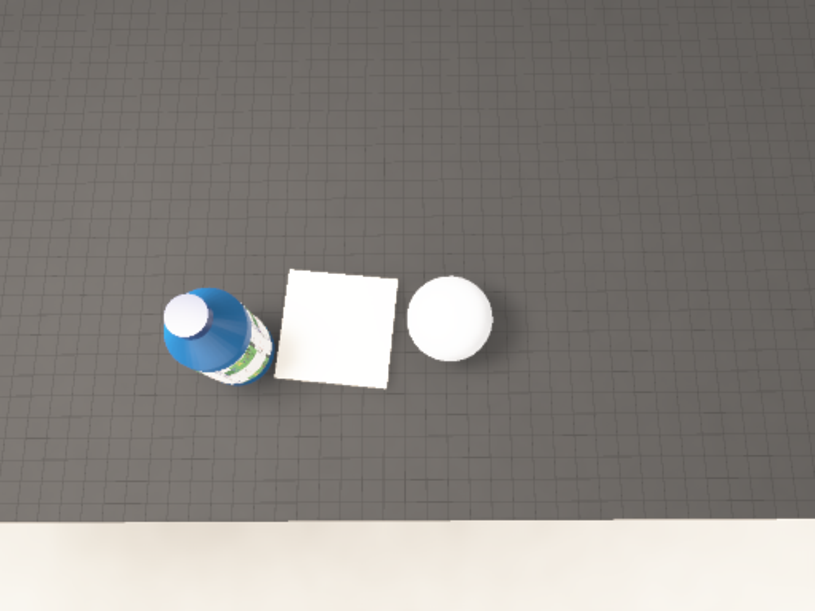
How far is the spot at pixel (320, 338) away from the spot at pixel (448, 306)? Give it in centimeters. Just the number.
12.8
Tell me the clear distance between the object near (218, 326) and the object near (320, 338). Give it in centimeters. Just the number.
0.4
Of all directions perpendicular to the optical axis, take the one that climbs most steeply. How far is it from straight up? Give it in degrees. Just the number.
77
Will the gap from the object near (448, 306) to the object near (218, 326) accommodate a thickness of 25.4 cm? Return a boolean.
false
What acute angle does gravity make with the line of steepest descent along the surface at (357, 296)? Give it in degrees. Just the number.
90
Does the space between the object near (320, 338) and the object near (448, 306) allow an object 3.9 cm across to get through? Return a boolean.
false
